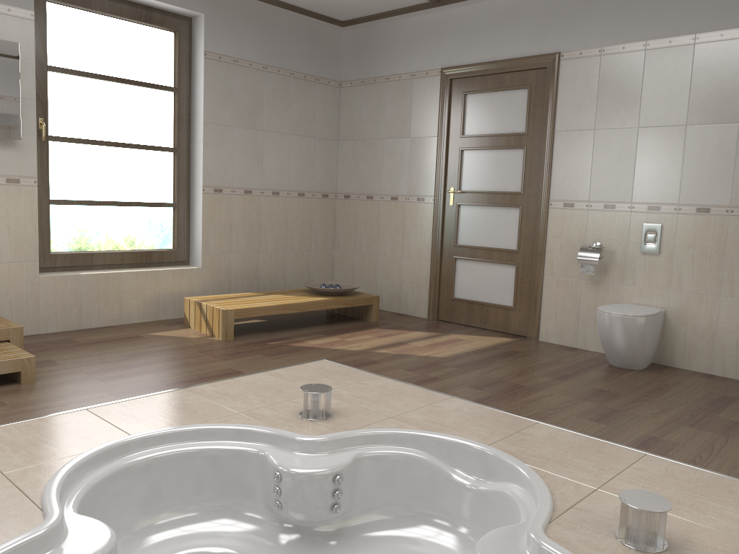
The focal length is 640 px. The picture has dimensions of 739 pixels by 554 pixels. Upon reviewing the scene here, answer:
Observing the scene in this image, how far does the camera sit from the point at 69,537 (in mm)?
1949

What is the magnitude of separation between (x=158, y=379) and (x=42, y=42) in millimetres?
2565

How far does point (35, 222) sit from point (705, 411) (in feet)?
13.9

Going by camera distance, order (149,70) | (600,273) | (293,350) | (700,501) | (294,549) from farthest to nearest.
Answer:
1. (149,70)
2. (600,273)
3. (293,350)
4. (294,549)
5. (700,501)

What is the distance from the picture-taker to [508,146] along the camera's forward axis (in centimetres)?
499

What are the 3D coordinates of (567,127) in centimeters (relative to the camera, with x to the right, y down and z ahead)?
(143, -108, 463)

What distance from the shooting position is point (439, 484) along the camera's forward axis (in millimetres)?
2700

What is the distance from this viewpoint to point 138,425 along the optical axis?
277 cm

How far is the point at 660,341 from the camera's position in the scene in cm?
427

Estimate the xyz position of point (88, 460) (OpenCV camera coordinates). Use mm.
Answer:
(-1043, 682, 2375)

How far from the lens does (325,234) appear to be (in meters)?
6.26

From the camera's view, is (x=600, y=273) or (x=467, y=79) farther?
(x=467, y=79)

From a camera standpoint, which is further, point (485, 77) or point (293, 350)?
point (485, 77)

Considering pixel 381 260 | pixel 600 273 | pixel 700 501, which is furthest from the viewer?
pixel 381 260

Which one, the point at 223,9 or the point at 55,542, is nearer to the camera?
the point at 55,542

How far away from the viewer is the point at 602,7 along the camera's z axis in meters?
4.41

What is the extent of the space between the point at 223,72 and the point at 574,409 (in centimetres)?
379

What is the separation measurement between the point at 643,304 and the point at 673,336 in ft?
0.92

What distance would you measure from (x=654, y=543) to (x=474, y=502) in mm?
808

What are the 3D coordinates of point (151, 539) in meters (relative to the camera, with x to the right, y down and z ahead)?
(-0.87, 1.05, 2.56)

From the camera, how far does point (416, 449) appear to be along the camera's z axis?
9.07ft

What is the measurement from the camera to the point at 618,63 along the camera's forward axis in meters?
4.36

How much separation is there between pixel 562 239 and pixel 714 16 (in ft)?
5.55
